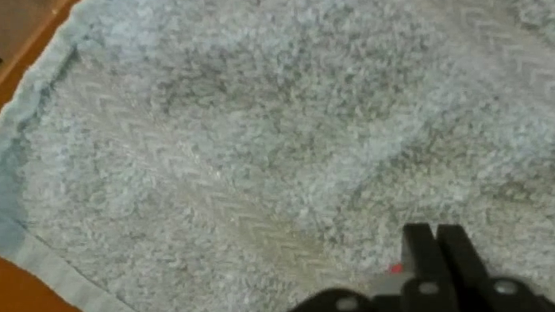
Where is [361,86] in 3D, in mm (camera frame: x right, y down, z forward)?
(26, -22, 182)

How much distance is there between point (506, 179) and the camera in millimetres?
179

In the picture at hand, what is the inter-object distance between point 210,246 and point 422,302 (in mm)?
99

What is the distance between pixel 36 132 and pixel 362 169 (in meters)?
0.108

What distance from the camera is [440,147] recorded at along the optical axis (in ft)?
0.595

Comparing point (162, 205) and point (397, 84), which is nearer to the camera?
point (397, 84)

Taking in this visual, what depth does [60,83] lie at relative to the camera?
7.69 inches

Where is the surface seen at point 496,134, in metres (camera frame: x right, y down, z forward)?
(0.068, -0.007, 0.177)

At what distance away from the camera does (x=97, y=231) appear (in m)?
0.206

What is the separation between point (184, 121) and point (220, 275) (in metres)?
0.055

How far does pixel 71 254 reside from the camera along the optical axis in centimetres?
20.9

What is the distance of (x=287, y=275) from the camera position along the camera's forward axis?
0.201 meters

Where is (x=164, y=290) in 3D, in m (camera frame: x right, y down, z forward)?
(-0.040, 0.048, 0.208)

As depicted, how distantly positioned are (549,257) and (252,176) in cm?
10.2

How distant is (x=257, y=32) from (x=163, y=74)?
0.033m

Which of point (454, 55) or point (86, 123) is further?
point (86, 123)

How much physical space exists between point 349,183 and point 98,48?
9.0 cm

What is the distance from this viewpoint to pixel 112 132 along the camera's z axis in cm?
19.8

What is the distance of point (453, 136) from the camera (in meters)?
0.180

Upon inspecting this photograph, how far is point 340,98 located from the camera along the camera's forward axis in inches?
7.23
